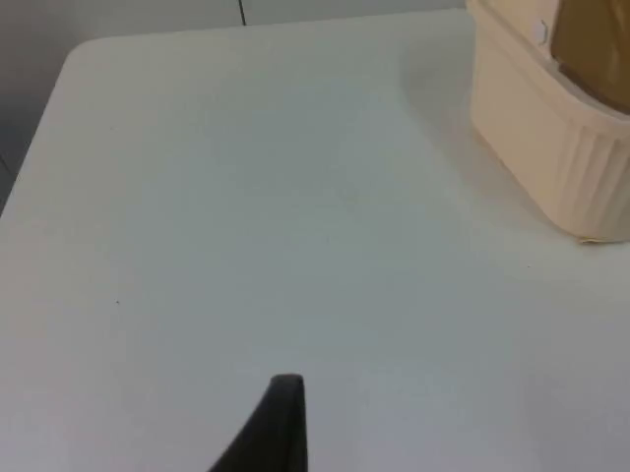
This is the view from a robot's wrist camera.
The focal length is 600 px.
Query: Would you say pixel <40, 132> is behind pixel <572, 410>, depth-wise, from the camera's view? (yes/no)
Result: Yes
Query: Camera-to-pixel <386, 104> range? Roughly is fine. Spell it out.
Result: Sixty-two centimetres
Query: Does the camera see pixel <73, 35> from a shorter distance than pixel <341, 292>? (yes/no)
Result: No
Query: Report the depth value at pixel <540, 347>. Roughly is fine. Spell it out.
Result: Forty-two centimetres
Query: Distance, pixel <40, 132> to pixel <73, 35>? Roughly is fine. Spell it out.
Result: Nineteen centimetres
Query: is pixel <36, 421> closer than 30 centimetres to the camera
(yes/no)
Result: No
